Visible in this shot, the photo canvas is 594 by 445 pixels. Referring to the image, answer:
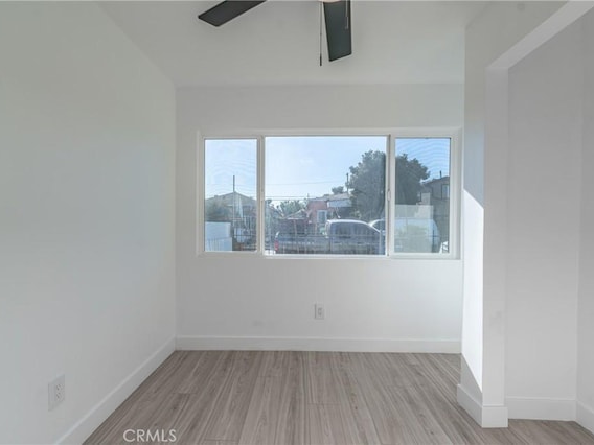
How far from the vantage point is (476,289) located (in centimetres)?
171

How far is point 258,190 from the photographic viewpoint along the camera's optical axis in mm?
2784

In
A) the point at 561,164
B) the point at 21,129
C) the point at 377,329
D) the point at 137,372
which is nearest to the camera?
the point at 21,129

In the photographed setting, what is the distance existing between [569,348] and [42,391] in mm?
3050

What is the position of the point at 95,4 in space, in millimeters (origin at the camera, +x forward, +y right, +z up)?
(1675, -1217, 1325)

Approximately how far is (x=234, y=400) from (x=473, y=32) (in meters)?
3.03

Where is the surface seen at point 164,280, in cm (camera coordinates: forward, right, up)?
(255, -123, -54)

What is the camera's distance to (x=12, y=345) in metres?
1.23

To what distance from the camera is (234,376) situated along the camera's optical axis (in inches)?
87.9

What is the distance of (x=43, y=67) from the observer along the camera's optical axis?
1378mm

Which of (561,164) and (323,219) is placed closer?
(561,164)

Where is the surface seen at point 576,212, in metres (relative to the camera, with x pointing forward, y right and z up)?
(1.65, 1.81, 0.06)

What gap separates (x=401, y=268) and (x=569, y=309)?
1.20 meters

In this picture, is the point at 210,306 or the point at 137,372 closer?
the point at 137,372

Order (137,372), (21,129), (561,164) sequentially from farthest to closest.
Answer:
(137,372) > (561,164) > (21,129)

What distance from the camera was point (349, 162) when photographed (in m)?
2.71

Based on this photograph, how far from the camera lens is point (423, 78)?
96.7 inches

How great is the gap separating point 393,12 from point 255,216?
200cm

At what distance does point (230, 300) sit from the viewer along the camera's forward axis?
2714 millimetres

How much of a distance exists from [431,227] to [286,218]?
1.49m

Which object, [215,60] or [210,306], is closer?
[215,60]

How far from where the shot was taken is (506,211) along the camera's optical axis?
165 cm

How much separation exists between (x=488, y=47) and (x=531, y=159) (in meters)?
0.75
